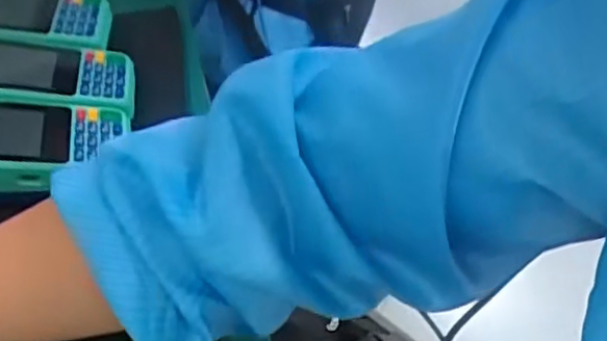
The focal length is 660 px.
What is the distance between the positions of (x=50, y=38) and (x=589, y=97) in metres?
0.47

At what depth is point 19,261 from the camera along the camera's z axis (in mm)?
335

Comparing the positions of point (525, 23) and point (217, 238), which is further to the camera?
point (217, 238)

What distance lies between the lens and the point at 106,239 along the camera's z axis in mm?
276

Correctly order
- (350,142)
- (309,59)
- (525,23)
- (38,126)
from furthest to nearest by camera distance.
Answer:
(38,126) > (309,59) > (350,142) > (525,23)

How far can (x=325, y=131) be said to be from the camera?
0.868 ft

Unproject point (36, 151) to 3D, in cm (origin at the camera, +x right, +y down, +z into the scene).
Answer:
(-17.6, -1.2, 44.1)

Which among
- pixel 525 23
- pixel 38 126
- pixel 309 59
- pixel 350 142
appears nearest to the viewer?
pixel 525 23

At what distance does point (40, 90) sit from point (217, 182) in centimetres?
27.7

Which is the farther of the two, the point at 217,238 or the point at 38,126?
the point at 38,126

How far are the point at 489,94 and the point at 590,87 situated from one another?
0.03m

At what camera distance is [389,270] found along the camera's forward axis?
0.28m

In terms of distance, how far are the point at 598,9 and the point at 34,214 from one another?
0.865 feet

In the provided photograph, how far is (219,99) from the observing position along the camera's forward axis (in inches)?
11.06

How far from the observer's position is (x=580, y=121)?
213mm

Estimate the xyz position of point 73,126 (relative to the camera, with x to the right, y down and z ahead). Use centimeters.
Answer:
(-16.3, -3.1, 47.2)

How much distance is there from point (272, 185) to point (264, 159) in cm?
1.2

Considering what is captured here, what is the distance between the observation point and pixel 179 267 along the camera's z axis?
0.27m

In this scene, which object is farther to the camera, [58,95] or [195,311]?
[58,95]

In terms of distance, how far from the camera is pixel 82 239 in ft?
0.91

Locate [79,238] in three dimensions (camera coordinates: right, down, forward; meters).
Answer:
(-0.094, 0.029, 0.278)

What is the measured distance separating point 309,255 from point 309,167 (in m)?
0.05

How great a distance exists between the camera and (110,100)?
19.88 inches
